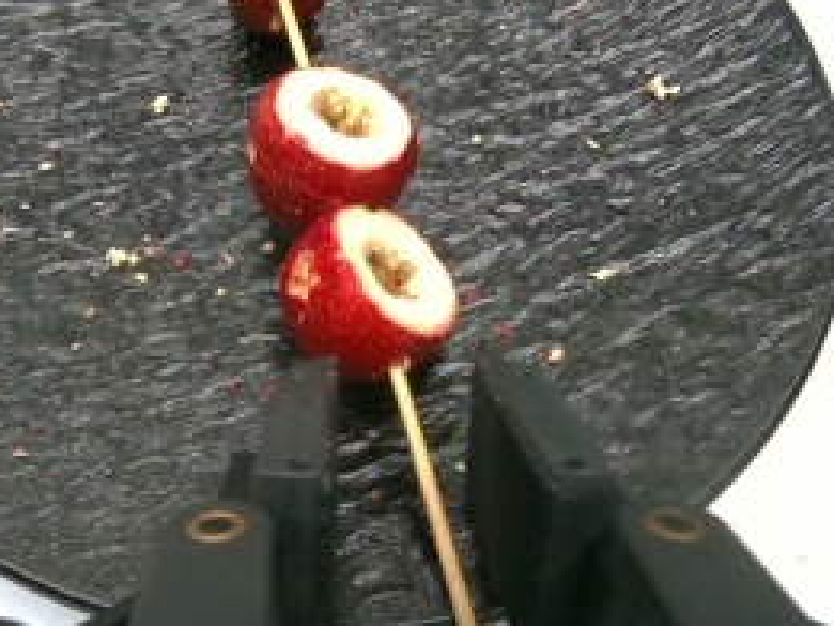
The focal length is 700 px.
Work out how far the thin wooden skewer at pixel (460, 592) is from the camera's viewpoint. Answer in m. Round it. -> 0.10 m
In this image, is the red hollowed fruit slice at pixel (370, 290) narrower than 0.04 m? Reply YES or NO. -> YES
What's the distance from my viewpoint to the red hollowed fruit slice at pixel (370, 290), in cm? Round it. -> 9 cm
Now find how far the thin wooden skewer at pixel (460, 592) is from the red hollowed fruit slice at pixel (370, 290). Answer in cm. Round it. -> 4 cm
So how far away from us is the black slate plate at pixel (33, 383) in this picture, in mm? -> 120 mm
